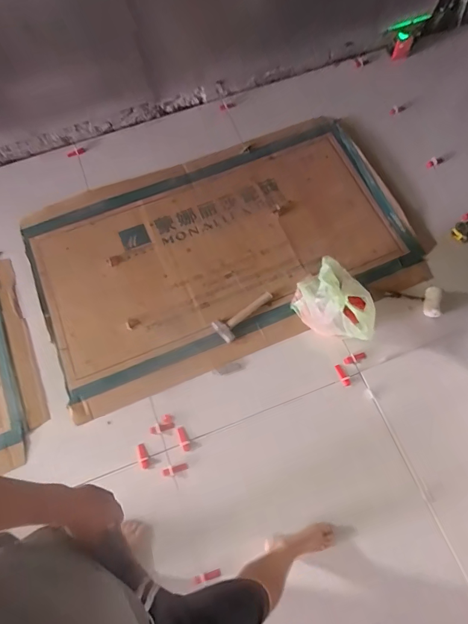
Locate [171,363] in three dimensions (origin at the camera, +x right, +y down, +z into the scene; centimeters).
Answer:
(-23.1, 19.1, 143.3)

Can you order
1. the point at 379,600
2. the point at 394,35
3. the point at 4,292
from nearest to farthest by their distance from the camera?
the point at 379,600 → the point at 4,292 → the point at 394,35

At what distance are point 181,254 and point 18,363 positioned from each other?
735mm

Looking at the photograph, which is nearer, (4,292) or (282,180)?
(4,292)

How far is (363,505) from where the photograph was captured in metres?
1.275

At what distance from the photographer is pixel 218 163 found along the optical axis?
68.87 inches

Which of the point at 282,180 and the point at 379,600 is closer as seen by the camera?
the point at 379,600

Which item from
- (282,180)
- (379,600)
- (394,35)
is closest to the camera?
(379,600)

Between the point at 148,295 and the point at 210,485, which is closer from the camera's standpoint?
the point at 210,485

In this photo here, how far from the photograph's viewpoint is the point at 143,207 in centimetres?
166.1

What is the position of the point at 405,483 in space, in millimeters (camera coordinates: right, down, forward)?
(567, 567, 1260)

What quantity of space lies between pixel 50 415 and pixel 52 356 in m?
0.221

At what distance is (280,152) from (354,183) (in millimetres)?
369

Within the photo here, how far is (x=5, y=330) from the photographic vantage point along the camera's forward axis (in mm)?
1481

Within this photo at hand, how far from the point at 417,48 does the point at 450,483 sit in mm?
2119

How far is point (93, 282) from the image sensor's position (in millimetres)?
1542

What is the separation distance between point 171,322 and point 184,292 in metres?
0.137

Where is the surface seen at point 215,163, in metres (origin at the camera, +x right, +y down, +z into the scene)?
(-0.083, -0.670, 1.751)

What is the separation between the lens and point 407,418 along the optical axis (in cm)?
132.7

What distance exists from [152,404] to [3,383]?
549 mm

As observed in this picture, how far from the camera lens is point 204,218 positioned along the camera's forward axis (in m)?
1.656

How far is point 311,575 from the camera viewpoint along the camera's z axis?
1220mm

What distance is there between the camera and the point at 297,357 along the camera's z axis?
1.429 m
